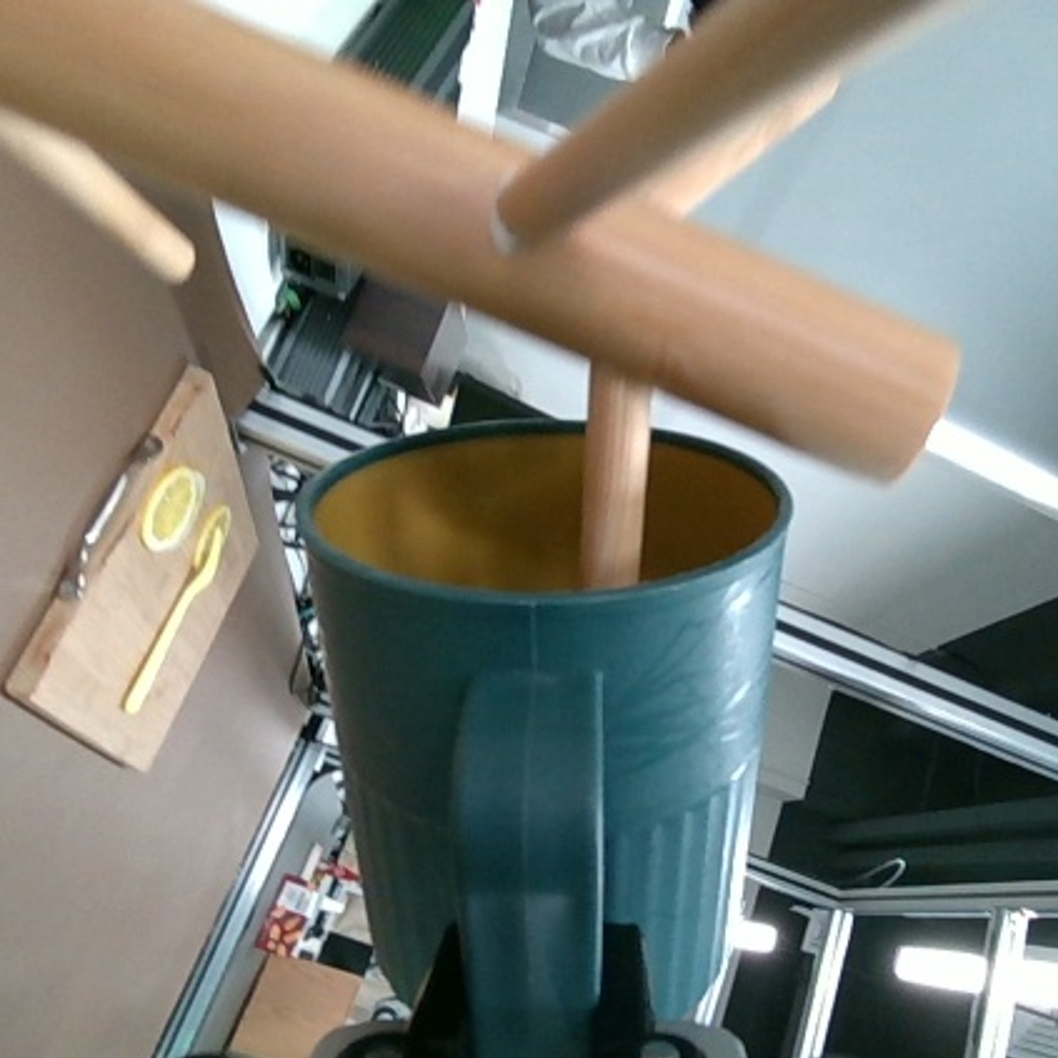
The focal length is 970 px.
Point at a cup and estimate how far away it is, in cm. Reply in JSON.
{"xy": [554, 739], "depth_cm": 12.1}
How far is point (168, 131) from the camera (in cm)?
12.6
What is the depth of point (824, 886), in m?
1.963
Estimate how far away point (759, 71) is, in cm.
8.7
